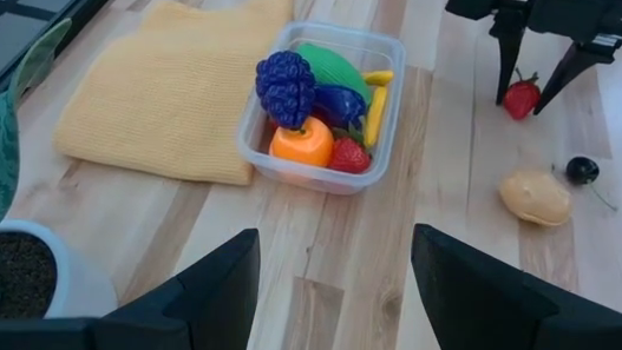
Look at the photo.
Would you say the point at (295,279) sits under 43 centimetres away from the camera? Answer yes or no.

Yes

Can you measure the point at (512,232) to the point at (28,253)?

35.6 centimetres

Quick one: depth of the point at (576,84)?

42.6 centimetres

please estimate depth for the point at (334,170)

30.6 centimetres

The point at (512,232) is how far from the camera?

32.6 centimetres

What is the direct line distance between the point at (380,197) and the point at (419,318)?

10.4 centimetres

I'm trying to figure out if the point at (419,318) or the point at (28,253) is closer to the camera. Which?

The point at (28,253)

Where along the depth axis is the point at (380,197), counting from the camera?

33.8 centimetres

